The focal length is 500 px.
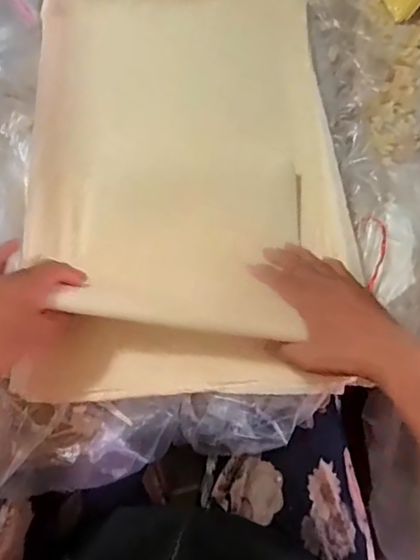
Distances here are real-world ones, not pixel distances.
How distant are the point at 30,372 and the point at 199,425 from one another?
16.9 cm

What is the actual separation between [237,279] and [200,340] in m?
0.072

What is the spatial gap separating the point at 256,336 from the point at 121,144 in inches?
10.10

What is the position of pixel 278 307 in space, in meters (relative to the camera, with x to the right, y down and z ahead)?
(0.067, 0.026, 0.497)

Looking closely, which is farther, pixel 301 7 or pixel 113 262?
pixel 301 7

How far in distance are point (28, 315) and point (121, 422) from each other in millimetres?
147

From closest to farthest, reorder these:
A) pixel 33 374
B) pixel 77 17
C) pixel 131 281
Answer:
pixel 33 374, pixel 131 281, pixel 77 17

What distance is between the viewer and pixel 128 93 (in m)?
0.567

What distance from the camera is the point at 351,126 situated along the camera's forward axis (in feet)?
1.858

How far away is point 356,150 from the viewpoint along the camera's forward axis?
1.791 feet

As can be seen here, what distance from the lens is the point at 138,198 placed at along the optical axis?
0.532 m

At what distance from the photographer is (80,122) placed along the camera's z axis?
542 mm

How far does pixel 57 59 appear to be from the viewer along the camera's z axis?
1.828ft

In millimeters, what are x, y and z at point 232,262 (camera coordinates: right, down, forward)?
(23, -19, 514)

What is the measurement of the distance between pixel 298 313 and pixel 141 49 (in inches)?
14.48

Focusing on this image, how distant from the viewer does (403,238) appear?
525 millimetres

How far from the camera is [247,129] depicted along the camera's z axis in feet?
1.867

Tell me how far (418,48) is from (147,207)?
414 mm

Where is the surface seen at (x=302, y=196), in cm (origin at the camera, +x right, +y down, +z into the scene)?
(9.8, -9.1, 53.5)

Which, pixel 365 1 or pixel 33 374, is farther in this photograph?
pixel 365 1

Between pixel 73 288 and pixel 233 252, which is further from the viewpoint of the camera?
pixel 233 252

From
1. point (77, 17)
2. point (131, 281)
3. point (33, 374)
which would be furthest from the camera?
point (77, 17)

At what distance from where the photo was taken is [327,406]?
0.483 meters
